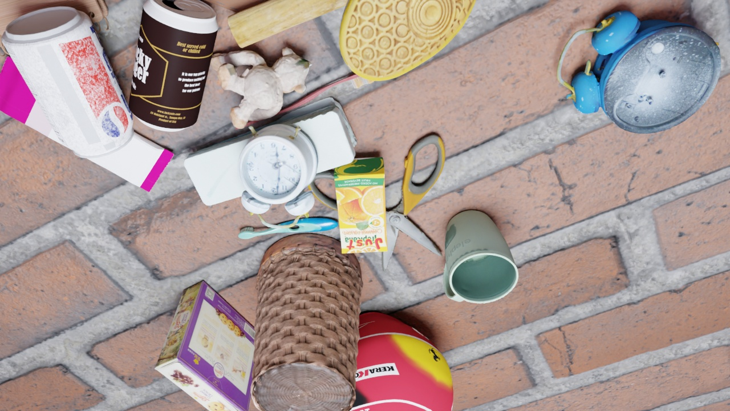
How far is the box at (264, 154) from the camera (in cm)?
61.7
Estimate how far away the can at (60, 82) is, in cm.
53.1
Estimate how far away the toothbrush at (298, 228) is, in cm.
70.4
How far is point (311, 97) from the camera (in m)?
0.591
